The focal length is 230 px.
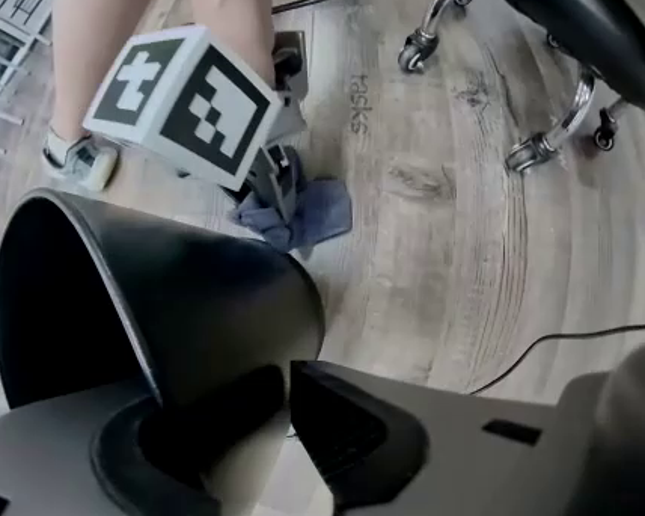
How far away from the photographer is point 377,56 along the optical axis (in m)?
0.29

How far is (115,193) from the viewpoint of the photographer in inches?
12.57

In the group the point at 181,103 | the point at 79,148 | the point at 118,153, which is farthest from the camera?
the point at 118,153

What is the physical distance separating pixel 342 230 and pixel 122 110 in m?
0.23

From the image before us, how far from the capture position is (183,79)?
0.07 meters

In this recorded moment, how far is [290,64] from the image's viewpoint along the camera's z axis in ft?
0.50

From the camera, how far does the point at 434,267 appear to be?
27.5cm

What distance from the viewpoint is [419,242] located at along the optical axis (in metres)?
0.28

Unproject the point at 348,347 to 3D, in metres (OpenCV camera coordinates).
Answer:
(0.036, 0.111, 0.281)

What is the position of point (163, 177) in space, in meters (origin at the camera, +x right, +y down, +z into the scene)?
(-0.265, -0.141, 0.310)

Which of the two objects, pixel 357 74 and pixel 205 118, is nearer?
pixel 205 118

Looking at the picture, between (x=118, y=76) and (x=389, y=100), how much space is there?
1.048ft

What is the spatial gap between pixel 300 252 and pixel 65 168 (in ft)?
1.60

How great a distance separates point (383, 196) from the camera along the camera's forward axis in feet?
0.93

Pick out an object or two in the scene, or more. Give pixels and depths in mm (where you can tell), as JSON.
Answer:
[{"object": "cloth", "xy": [302, 213], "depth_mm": 246}, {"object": "bin wall", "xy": [155, 305]}]

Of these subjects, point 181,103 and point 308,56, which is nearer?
point 181,103

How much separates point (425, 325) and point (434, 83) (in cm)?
32.7

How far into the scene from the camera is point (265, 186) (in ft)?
0.57
